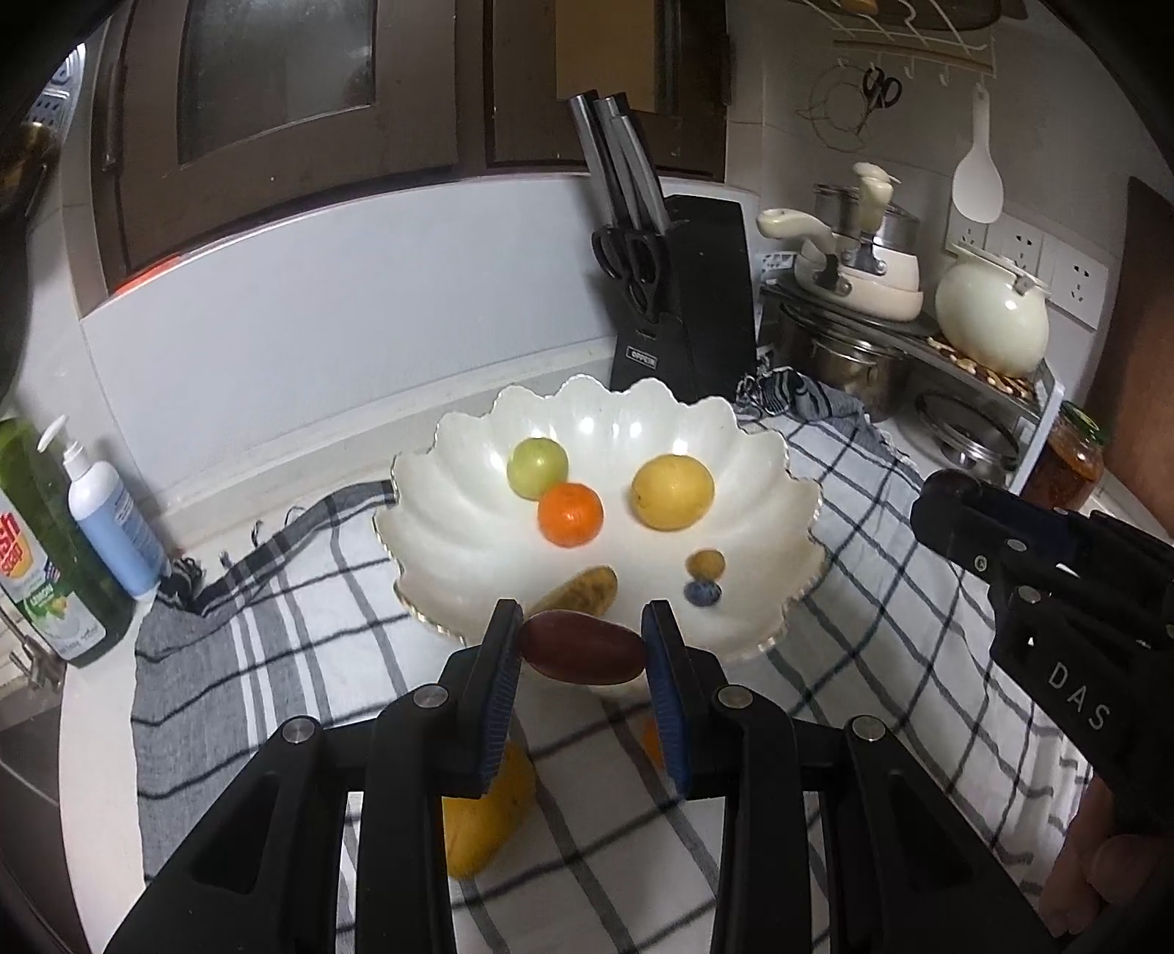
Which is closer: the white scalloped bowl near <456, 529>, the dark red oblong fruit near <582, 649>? the dark red oblong fruit
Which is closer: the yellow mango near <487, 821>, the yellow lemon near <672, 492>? the yellow mango
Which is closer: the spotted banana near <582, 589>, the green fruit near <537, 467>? the spotted banana
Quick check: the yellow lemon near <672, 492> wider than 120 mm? no
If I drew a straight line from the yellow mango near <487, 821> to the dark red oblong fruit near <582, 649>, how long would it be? 0.126 m
